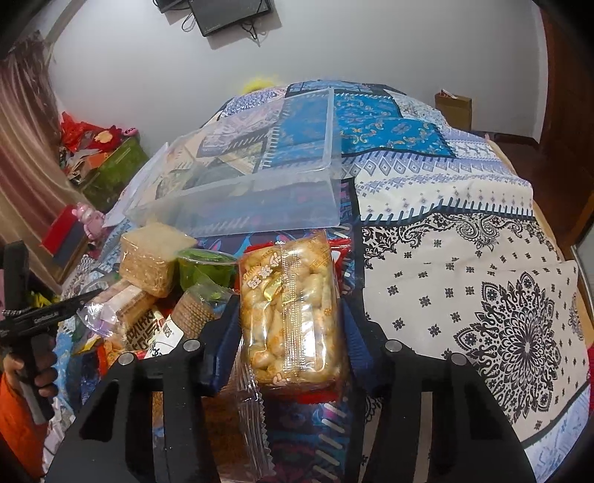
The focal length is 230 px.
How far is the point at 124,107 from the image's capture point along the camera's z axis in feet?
3.632

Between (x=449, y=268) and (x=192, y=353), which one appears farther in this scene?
(x=449, y=268)

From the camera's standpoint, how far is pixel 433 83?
35.11 inches

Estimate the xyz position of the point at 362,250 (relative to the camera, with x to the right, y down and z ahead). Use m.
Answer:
(0.057, 0.003, 0.175)

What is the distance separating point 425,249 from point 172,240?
0.702 ft

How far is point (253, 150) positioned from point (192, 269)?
0.775 ft

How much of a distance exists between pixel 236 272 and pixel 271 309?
9.0 centimetres

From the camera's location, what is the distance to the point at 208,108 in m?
1.194

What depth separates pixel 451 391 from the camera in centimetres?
4.6

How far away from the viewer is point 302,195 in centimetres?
17.0

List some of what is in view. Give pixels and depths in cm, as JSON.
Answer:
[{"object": "green cup", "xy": [204, 268], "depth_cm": 17.0}, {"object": "bin", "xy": [241, 201], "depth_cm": 18.5}, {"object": "white-patterned bedspread", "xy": [464, 279], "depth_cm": 11.4}, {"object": "wafer block", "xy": [152, 260], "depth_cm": 15.9}]

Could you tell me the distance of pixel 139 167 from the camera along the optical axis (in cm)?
136.2

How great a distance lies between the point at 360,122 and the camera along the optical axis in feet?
0.937

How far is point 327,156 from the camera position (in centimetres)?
14.8

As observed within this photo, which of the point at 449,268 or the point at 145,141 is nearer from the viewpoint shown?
the point at 449,268

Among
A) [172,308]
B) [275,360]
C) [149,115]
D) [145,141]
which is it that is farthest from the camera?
[145,141]

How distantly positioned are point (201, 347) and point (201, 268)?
0.105m

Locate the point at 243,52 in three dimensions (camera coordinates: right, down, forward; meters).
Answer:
(-0.257, -1.070, 0.909)
